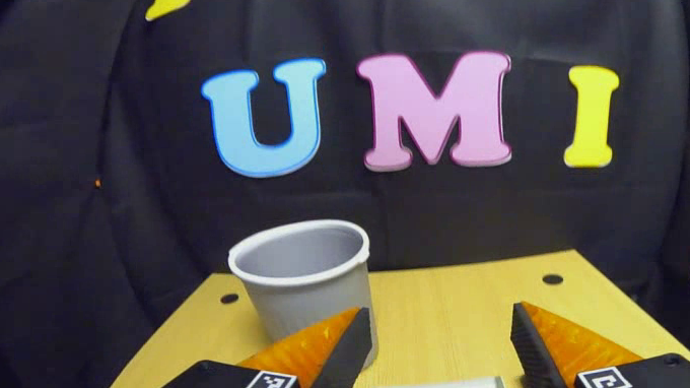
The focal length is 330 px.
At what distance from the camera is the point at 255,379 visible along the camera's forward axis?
77 millimetres

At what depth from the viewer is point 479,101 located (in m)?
0.426

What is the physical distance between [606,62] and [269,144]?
588mm

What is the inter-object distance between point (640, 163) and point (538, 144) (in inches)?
9.26

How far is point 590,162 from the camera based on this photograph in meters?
0.422

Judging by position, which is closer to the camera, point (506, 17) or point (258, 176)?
point (506, 17)

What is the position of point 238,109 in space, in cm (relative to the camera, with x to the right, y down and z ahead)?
(-18.1, -15.2, 49.4)

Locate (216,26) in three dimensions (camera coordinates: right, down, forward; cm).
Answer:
(-24.6, -31.3, 45.6)

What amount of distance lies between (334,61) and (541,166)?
38.0 cm

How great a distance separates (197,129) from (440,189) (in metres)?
0.440

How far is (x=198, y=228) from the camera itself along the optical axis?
612 mm

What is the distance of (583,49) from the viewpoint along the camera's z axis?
14.11 inches

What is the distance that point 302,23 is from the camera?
43.5cm

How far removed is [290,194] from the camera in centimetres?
54.3

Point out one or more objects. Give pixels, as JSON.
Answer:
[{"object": "worktop", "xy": [458, 311]}, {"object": "grey garbage bin", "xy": [305, 276]}]

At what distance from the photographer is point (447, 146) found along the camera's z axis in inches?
18.31
